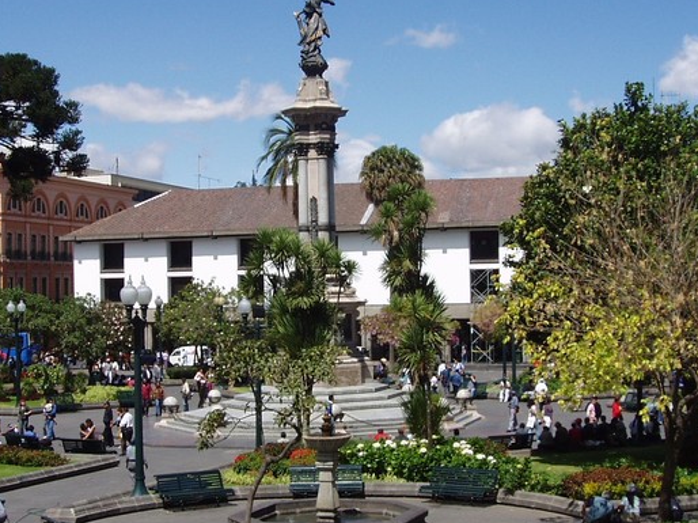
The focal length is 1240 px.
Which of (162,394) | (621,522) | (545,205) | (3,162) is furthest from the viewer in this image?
(3,162)

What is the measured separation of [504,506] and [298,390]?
767 centimetres

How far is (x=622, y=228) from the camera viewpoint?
27740mm

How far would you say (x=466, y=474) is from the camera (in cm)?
2524

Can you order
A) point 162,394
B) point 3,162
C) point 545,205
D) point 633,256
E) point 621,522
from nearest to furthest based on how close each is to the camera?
point 621,522
point 633,256
point 545,205
point 162,394
point 3,162

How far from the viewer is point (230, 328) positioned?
33567 millimetres

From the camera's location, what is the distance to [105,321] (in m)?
58.7

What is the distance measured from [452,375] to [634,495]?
89.0 ft

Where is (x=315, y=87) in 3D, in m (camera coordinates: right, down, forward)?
(-1.11, -5.75, 41.06)

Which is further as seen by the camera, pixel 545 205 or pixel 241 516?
pixel 545 205

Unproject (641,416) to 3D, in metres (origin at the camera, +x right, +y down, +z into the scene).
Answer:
(7.66, 4.06, 32.78)

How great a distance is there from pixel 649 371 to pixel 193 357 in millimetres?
39010

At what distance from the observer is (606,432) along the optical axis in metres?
32.7

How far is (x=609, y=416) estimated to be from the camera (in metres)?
41.4

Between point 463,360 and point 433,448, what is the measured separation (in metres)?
35.7

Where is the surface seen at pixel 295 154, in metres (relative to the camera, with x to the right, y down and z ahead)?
(-1.82, -3.62, 41.85)

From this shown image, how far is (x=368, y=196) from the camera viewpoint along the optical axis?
58.4 metres

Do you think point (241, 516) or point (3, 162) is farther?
point (3, 162)

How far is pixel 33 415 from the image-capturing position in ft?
140

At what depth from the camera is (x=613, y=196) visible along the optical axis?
95.3 ft

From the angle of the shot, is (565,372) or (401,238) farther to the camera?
(401,238)

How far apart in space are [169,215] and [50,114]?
1957 centimetres

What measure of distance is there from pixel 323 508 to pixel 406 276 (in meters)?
17.4
